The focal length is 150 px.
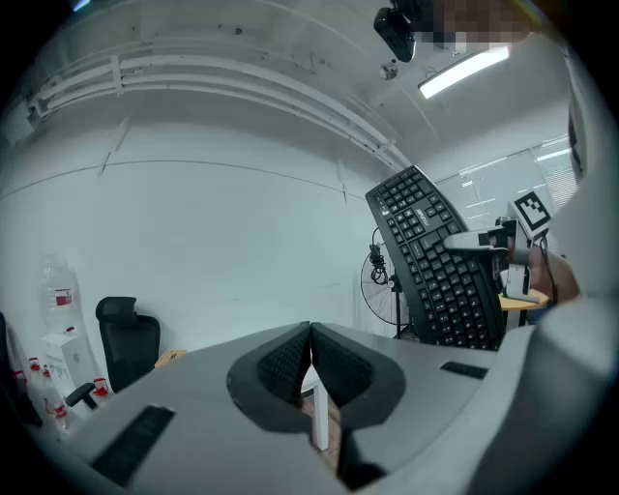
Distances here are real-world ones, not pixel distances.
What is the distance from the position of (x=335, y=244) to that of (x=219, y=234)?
104.6 cm

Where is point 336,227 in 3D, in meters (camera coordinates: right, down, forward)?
(0.281, -0.219, 1.513)

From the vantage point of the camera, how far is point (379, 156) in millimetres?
1743

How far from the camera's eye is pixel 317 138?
1.66 metres

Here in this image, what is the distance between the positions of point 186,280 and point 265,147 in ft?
4.42

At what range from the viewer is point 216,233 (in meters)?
0.93

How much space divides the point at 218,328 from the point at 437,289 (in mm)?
1145

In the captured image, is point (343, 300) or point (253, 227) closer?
point (253, 227)

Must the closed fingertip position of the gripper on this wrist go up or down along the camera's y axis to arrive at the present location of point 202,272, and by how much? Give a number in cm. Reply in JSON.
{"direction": "down", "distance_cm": 10.5}

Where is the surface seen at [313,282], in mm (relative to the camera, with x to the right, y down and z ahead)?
(39, 303, 1262)

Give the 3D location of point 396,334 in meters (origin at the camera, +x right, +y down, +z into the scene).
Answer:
(1.300, 1.289, 1.818)

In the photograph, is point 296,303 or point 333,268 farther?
point 333,268

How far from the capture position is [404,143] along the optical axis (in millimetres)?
2070

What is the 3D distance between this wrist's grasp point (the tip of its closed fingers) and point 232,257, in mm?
1015

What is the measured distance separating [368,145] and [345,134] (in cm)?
37.1

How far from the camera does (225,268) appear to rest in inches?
36.49

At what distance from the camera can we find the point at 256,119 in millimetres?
1231

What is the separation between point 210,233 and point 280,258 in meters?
0.56

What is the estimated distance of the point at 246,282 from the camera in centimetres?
98.0

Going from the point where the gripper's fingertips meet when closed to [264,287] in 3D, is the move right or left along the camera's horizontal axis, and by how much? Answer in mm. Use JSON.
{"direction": "left", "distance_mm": 342}

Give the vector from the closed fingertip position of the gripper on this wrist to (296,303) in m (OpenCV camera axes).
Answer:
(-0.114, 0.394, 1.037)

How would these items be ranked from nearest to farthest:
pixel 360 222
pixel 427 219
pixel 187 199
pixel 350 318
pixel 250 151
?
pixel 427 219, pixel 187 199, pixel 250 151, pixel 350 318, pixel 360 222

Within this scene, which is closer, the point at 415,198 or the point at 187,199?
the point at 415,198

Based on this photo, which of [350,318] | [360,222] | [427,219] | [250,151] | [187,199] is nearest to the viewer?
[427,219]

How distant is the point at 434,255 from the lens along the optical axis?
0.662ft

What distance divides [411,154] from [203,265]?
3348mm

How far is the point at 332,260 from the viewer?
141.1 cm
